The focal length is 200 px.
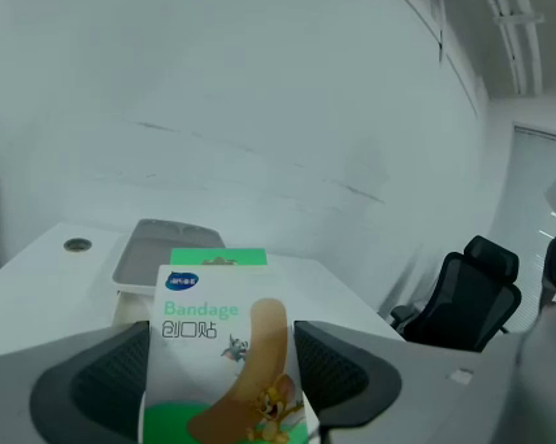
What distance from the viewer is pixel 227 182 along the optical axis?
546 millimetres

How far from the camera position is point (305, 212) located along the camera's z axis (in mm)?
709

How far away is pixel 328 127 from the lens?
644mm

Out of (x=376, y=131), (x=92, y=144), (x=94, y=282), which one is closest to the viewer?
(x=94, y=282)

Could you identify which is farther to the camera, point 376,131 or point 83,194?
point 376,131

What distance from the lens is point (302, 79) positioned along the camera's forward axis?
0.549 metres

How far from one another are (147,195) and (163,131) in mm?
177

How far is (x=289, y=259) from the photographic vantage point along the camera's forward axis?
696mm

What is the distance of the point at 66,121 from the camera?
0.915ft

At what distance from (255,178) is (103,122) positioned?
0.448 m

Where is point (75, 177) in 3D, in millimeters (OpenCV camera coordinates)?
(-512, -129, 332)

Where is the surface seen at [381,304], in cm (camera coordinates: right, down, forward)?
(75.1, 56.4, 131.8)

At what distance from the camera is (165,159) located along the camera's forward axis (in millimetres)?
443

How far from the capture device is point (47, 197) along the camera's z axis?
11.75 inches

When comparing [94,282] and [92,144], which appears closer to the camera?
[94,282]

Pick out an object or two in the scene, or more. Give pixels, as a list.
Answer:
- small bandage package (222, 383)

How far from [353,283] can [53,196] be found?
1.291m

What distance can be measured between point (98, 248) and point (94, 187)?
17.8cm
